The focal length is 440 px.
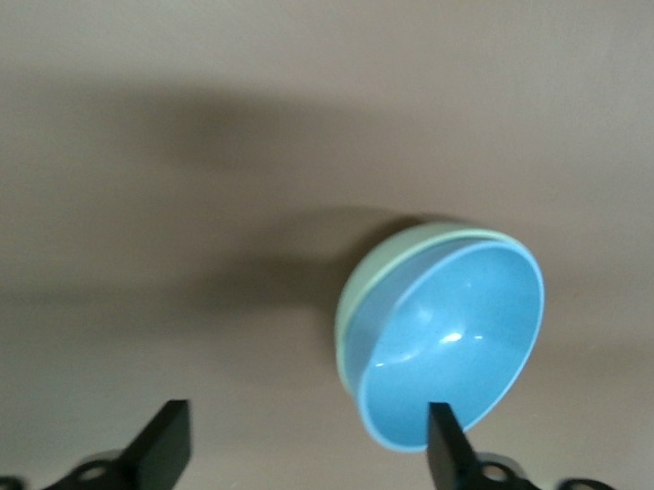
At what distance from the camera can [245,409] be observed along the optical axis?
12.49 inches

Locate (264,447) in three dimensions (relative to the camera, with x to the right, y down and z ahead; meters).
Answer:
(-0.049, 0.159, 0.341)

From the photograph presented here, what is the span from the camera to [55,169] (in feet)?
0.707

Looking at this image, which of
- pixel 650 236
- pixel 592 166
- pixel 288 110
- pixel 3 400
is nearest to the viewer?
pixel 288 110

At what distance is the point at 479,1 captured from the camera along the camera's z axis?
235 mm

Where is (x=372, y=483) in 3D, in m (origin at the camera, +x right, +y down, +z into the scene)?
(0.042, 0.222, 0.401)

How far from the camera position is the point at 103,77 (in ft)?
0.669

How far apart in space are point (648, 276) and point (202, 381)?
38.6 centimetres

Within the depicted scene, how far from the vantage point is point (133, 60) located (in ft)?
0.670

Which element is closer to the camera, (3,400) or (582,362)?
(3,400)

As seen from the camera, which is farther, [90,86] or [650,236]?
[650,236]

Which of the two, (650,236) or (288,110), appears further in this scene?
(650,236)

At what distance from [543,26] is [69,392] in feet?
1.182

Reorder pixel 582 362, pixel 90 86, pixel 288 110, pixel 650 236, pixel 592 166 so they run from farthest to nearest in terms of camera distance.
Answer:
1. pixel 582 362
2. pixel 650 236
3. pixel 592 166
4. pixel 288 110
5. pixel 90 86

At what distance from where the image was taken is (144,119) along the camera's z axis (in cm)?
21.6

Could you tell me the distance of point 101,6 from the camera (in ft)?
0.630

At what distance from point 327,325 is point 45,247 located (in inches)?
6.82

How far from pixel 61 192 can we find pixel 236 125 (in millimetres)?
93

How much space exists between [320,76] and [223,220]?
3.75 inches

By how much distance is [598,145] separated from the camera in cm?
30.0

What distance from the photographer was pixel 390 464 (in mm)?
396

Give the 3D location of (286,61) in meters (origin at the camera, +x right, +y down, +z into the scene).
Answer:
(-0.021, -0.093, 0.222)

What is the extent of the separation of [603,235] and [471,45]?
19.9 cm
